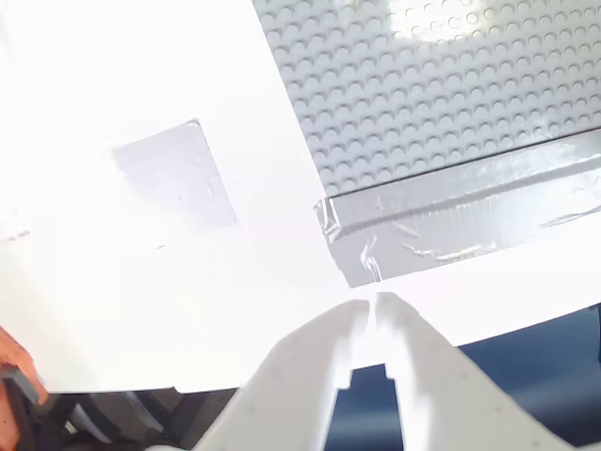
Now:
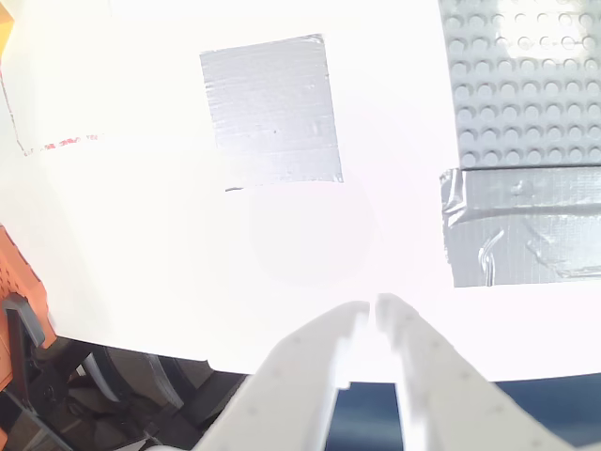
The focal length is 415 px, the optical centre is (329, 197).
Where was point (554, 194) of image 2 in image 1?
[410, 200]
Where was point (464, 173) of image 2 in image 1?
[331, 200]
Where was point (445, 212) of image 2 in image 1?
[325, 233]
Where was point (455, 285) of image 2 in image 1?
[350, 286]
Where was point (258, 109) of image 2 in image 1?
[164, 183]
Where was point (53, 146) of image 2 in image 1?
[13, 238]
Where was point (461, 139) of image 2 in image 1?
[322, 175]
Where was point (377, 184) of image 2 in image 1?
[266, 222]
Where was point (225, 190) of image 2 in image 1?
[154, 249]
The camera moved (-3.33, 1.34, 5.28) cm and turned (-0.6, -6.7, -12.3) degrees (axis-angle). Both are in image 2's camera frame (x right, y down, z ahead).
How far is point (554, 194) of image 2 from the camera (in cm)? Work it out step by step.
Same point in image 1: (410, 200)
Lens distortion: too large to triangulate
Depth ~ 17.7 cm
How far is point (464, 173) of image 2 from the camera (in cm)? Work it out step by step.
Same point in image 1: (331, 200)
Lens distortion: small
Without the rotation = (331, 200) rotated by (0.6, 6.7, 12.3) degrees = (379, 201)
Parallax in x = 379 - 464 = -85 px
Pixels from centre = 379 - 329 = 50 px
Depth = (focal length * move right - pixels from centre * move ahead) / parallax = (415 * (-3.33) - 50 * 5.28) / (-85) = (-1381.95 - 264) / (-85) = -1645.95 / (-85) = 19.4 cm
